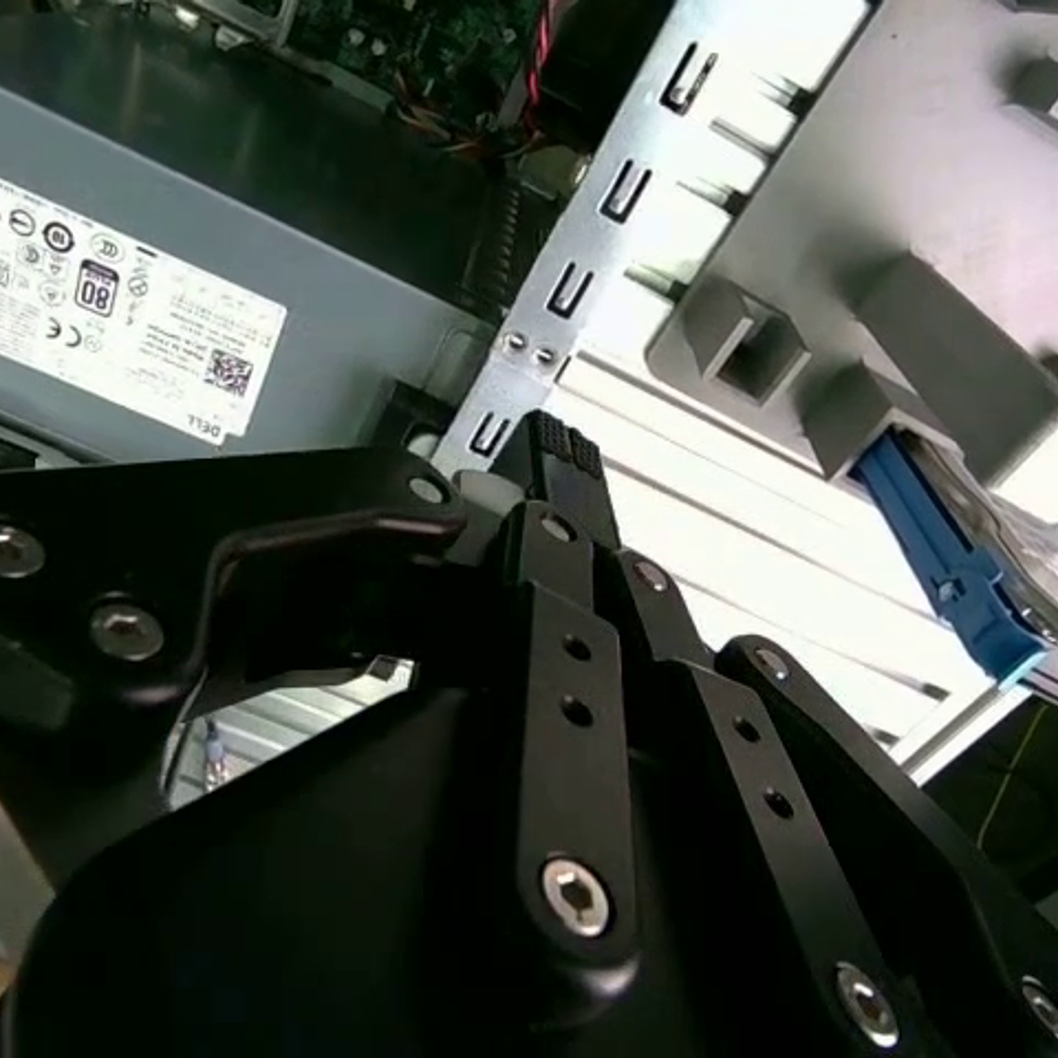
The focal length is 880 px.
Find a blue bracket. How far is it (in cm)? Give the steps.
Position in the image: (962, 578)
Edge pixels: (919, 579), (971, 545)
Size in the image = √((971 − 919)² + (579 − 545)²) = 62 px
Actual size ≈ 1.9 cm
Depth = focal length × actual size ÷ size in the image = 880 × 1.9 ÷ 62 = 27.0 cm
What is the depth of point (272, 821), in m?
0.067
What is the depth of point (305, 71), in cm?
29.6
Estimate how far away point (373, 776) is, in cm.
7.6
